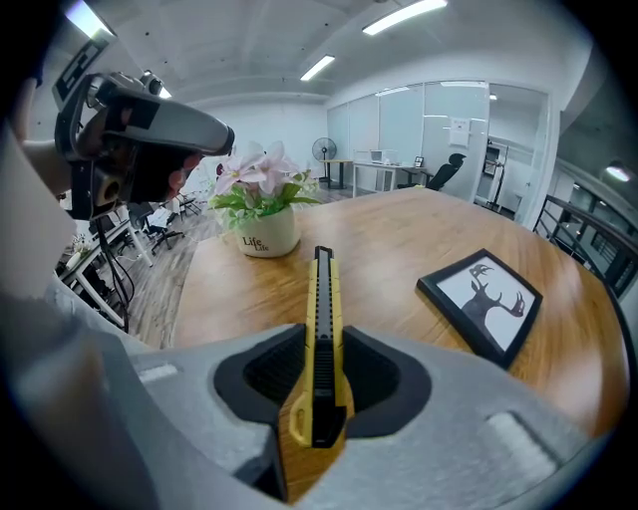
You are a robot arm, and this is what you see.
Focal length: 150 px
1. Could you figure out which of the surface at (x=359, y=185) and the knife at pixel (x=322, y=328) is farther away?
surface at (x=359, y=185)
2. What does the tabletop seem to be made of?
Wood, by the look of it
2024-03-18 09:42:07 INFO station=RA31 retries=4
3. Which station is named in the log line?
The station in the log line is RA31.
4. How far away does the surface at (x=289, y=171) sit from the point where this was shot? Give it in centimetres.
17.9
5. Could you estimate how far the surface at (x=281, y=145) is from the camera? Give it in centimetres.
17.9
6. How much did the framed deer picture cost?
I can't tell the price of the framed deer picture from the photo.
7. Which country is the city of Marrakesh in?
Morocco
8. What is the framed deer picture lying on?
The framed deer picture is lying on the wooden table.
